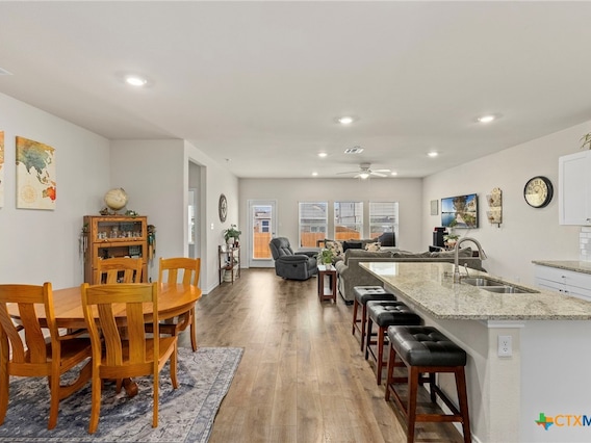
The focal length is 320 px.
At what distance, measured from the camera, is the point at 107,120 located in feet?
12.6

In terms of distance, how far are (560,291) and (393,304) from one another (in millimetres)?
2218

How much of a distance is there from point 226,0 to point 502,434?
110 inches

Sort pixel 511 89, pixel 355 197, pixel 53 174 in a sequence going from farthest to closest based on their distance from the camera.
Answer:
pixel 355 197 → pixel 53 174 → pixel 511 89

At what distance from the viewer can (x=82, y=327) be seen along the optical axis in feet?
6.99

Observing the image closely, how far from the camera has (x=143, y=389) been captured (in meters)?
2.60

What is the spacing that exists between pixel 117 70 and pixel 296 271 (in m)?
5.47

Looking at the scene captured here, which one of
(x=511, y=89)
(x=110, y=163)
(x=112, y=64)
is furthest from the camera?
(x=110, y=163)

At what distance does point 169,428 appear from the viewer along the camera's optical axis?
2.11m

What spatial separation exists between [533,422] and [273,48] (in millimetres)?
2809

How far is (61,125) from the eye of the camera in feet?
12.7

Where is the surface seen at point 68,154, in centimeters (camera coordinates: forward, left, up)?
(399, 284, 84)

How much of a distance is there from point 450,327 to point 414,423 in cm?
67

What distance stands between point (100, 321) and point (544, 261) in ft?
15.8

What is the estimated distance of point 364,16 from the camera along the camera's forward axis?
1.89m

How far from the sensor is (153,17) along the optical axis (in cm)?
188

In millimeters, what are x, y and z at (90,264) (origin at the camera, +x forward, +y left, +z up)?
(4075, 2621, -550)

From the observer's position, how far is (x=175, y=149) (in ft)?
15.9

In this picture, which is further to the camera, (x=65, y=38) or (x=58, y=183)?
(x=58, y=183)

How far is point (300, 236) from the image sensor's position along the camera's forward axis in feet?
30.9

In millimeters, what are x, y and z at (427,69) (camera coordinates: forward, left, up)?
(2584, -1049, 1216)

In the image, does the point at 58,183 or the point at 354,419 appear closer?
the point at 354,419
